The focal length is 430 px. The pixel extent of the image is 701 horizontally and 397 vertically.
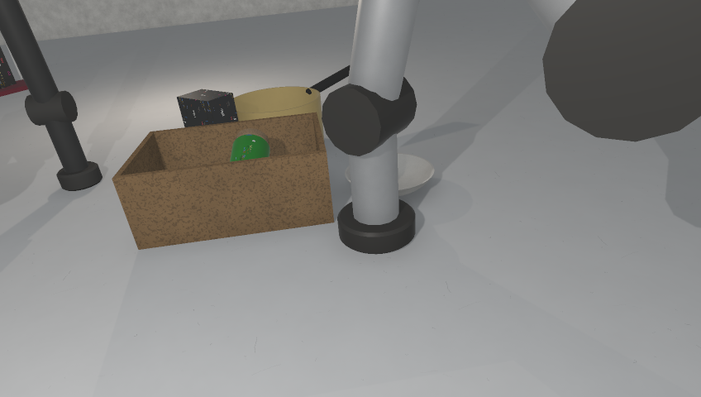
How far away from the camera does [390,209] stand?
599mm

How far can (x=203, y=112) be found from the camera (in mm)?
816

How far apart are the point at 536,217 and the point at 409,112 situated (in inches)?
10.39

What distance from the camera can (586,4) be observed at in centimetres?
22.3

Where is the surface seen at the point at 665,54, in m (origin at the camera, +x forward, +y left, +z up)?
(0.214, -0.155, 0.071)

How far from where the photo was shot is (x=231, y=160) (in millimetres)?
667

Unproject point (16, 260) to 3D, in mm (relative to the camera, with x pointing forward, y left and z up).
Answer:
(660, 507, -94)

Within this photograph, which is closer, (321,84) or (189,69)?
(321,84)

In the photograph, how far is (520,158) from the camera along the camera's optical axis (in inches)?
33.12

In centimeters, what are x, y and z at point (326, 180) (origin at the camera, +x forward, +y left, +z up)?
(64.9, 3.5, 2.7)

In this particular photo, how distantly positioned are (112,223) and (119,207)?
2.42 inches

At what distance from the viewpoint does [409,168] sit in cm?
80.7

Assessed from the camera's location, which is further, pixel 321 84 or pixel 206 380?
pixel 321 84

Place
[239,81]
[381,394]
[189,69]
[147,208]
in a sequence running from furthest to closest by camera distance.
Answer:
[189,69] > [239,81] > [147,208] > [381,394]

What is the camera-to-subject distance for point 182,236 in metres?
0.659

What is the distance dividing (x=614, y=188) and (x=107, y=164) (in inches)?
40.17

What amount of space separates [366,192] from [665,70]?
392 millimetres

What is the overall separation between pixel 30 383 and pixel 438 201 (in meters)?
0.579

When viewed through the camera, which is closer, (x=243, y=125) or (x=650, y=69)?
(x=650, y=69)

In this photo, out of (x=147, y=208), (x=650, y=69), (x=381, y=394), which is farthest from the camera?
(x=147, y=208)

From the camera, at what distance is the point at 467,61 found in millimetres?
1629

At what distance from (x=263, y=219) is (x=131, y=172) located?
8.17 inches

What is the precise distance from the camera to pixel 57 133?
0.823m
